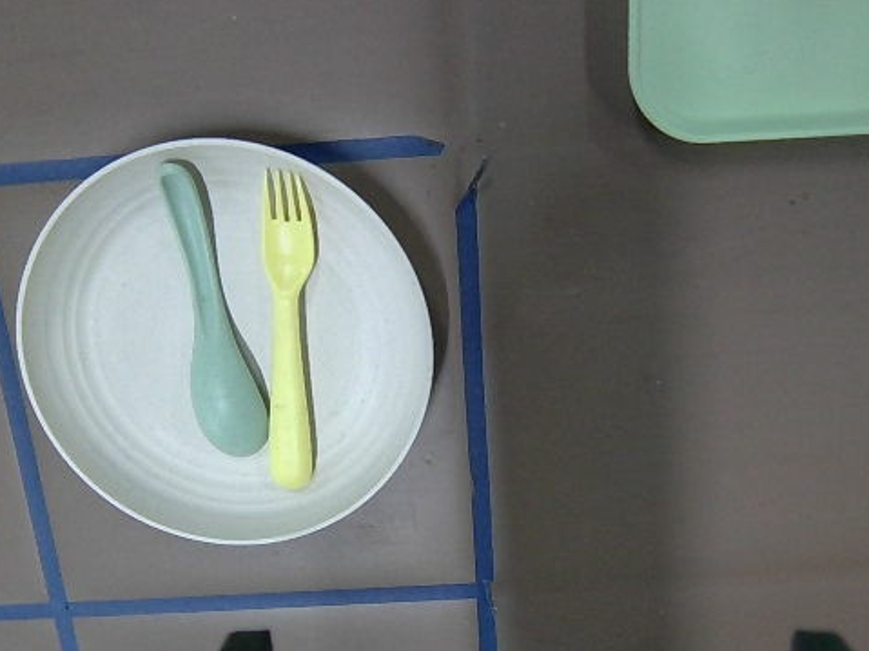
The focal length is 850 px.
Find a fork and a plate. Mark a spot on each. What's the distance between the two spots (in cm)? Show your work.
Fork: at (287, 211), depth ≈ 40.2 cm
Plate: at (106, 307), depth ≈ 42.7 cm
Offset in the image plane ≈ 10.6 cm
Depth offset = 42.7 - 40.2 = 2.5 cm
Total distance = √(offset in the image plane² + depth offset²) = √(10.6² + 2.5²) = 10.9 cm
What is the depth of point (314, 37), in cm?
39.2
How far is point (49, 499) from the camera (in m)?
0.465
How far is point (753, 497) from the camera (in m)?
0.454
